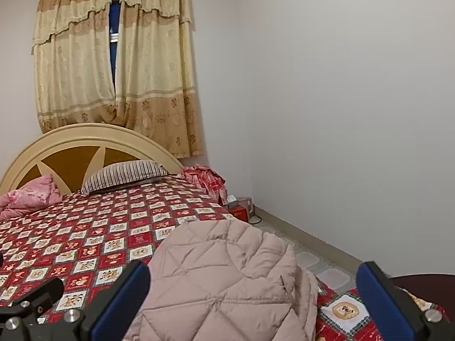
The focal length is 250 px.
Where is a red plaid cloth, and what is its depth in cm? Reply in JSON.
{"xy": [201, 176], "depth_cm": 187.9}
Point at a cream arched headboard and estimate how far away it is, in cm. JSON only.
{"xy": [70, 152], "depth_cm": 160.2}
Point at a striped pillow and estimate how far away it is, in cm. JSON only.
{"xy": [127, 173], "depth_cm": 155.0}
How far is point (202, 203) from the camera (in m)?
1.132
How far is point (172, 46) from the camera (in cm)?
181.3
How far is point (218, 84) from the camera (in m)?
2.129
